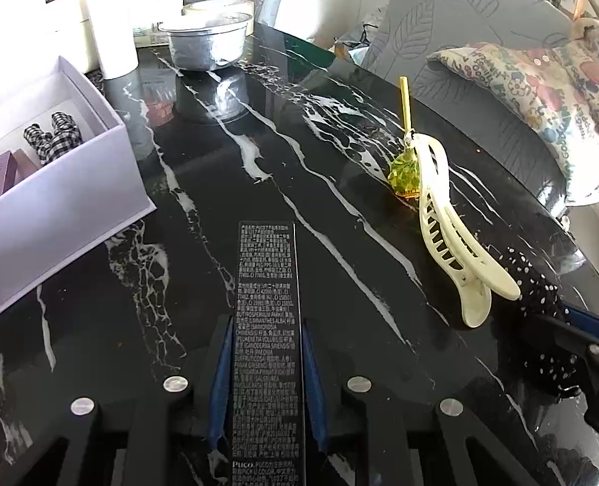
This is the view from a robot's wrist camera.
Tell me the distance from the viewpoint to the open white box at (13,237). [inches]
The camera is 3.8 in from the open white box at (13,237).
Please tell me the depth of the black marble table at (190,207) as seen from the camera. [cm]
Around 16.5 cm.
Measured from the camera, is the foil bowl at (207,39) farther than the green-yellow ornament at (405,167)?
yes
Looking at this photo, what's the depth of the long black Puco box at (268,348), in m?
Roughly 0.105 m.
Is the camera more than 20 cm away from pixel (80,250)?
no
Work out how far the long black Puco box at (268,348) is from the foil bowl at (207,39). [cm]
~27.1 cm
